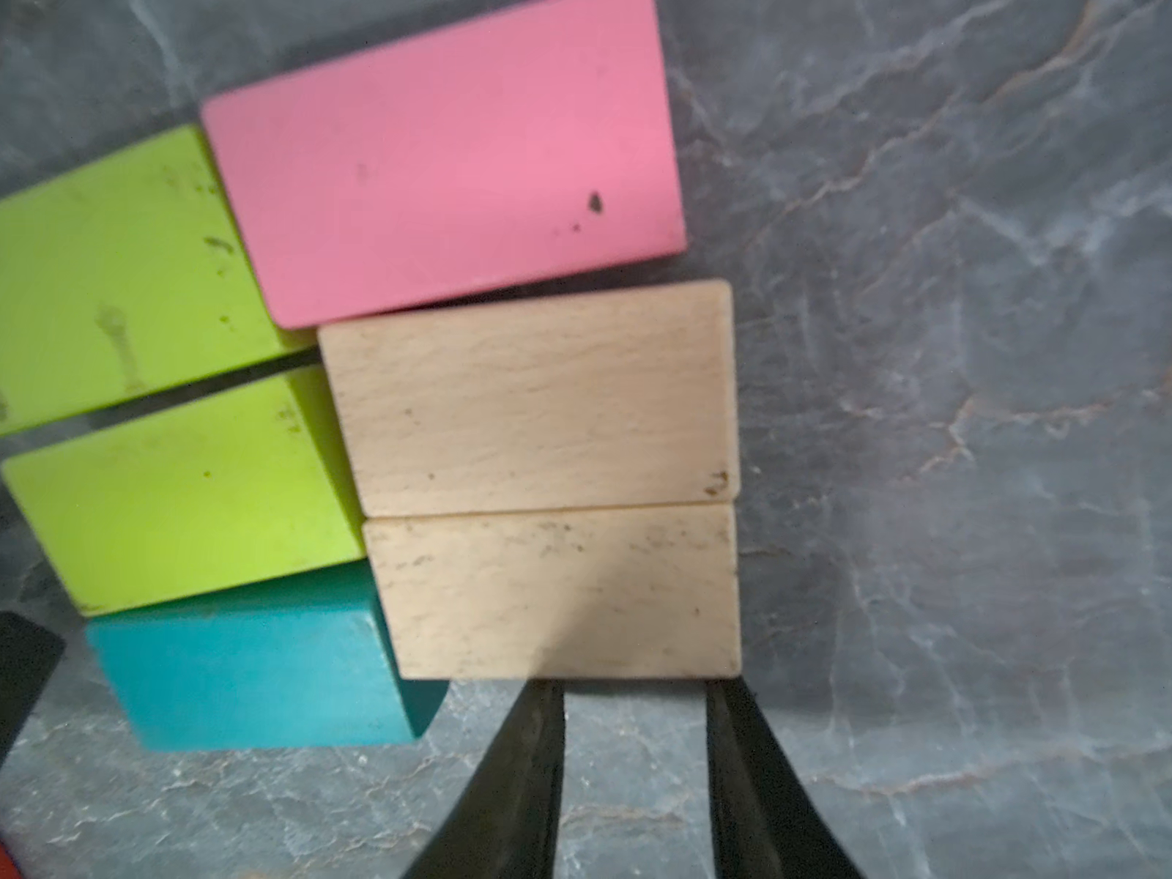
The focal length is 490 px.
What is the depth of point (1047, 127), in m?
0.067
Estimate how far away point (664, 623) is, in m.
0.078
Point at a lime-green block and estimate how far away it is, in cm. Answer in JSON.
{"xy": [99, 288], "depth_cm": 7.3}
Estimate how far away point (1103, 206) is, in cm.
6.9
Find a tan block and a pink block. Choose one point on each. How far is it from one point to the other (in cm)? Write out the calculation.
Tan block: at (568, 593), depth ≈ 7.8 cm
Pink block: at (461, 160), depth ≈ 6.3 cm
Gap across the image ≈ 5.7 cm
Depth gap = 7.8 - 6.3 = 1.5 cm
Total distance = √(gap across the image² + depth gap²) = √(5.7² + 1.5²) = 5.9 cm
